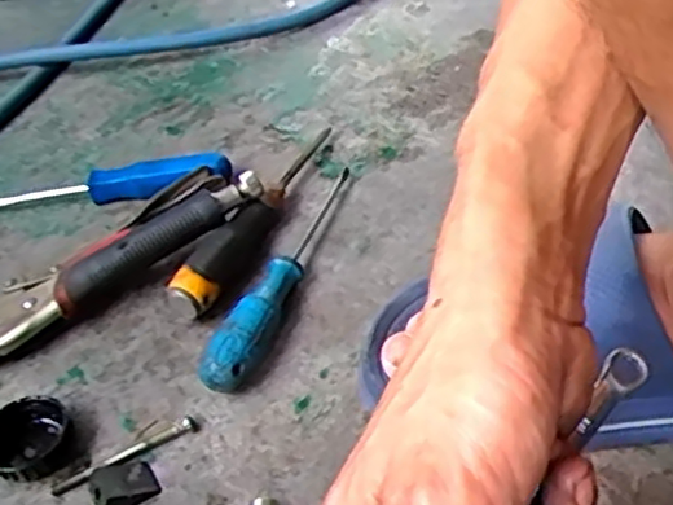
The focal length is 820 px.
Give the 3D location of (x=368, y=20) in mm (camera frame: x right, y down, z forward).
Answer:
(30, -219, 770)

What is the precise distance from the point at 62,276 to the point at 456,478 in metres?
0.353

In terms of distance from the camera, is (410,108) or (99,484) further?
(410,108)

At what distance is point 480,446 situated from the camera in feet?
0.685

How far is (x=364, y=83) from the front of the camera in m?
0.678

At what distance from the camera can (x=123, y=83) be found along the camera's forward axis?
723mm

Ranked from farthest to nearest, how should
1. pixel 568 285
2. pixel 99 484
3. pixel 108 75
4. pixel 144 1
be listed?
pixel 144 1, pixel 108 75, pixel 99 484, pixel 568 285

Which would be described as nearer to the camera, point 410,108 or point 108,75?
point 410,108

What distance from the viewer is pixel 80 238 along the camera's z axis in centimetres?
56.7

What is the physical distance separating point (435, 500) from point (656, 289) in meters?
0.220

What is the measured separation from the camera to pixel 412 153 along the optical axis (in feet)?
1.965

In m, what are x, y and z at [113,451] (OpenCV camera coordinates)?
(-0.117, 0.105, 0.437)

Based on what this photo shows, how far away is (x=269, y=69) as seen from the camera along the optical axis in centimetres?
70.9

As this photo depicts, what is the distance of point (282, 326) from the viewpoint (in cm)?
48.9

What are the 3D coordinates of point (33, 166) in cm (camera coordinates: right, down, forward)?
(-23.0, -6.5, 63.4)

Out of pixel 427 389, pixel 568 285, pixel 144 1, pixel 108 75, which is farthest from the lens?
pixel 144 1

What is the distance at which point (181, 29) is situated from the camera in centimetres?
76.6

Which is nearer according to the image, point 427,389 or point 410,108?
point 427,389

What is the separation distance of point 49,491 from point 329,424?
146mm

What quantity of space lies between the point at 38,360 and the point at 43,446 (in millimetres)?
67

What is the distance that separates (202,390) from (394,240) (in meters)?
0.159

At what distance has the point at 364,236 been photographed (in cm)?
54.1

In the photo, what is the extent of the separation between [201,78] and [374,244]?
10.52 inches
